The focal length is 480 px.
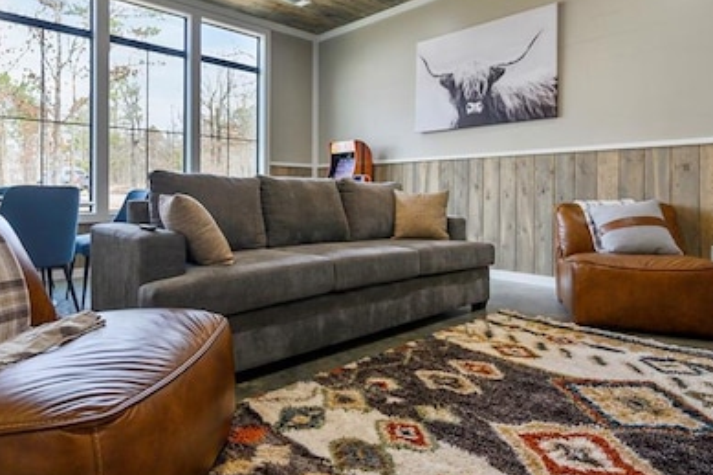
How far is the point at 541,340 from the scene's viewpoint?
264cm

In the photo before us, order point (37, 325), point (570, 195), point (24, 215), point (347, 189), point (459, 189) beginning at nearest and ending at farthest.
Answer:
point (37, 325)
point (24, 215)
point (347, 189)
point (570, 195)
point (459, 189)

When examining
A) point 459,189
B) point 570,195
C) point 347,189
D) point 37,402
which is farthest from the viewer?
point 459,189

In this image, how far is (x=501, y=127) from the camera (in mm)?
4450

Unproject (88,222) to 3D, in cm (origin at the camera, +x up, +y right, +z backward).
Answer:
(16, -252, -434)

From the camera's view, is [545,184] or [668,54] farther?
[545,184]

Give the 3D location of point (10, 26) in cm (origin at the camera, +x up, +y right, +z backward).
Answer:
(185, -303, -382)

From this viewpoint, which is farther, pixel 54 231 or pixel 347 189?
pixel 347 189

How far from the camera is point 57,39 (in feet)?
13.4

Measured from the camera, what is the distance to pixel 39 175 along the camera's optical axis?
4.09 m

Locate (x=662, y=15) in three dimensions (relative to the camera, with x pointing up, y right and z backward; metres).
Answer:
(1.65, 2.23, -3.48)

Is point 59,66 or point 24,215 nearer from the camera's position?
point 24,215

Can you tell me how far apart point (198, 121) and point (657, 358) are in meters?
4.61

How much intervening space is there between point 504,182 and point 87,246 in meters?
3.51

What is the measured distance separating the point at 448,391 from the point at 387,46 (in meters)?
4.37

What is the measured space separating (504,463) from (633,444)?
0.44 metres

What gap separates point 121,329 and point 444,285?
209 cm

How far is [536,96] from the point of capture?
4130mm

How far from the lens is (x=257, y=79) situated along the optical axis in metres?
5.72

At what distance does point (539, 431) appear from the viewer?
1.67m

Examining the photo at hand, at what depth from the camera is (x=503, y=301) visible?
143 inches

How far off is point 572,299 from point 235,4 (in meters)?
4.51

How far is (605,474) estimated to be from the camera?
4.72ft
